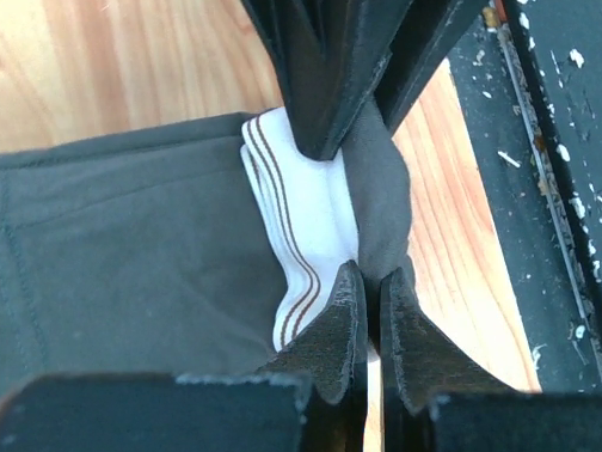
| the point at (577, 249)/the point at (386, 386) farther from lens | the point at (577, 249) |
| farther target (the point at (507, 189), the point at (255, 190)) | the point at (507, 189) |
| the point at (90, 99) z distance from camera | 19.0 cm |
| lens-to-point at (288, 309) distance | 16.2 cm |
